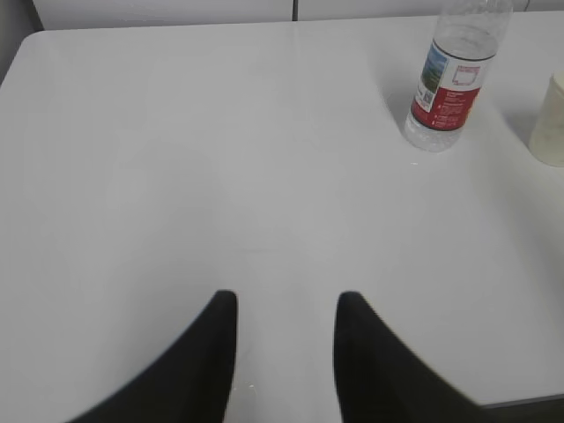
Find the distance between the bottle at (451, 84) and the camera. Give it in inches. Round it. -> 16
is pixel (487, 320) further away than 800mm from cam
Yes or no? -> no
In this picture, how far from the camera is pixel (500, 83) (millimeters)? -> 577
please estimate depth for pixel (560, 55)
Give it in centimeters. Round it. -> 62
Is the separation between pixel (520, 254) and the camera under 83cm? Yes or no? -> yes
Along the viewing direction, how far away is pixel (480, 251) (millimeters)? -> 402
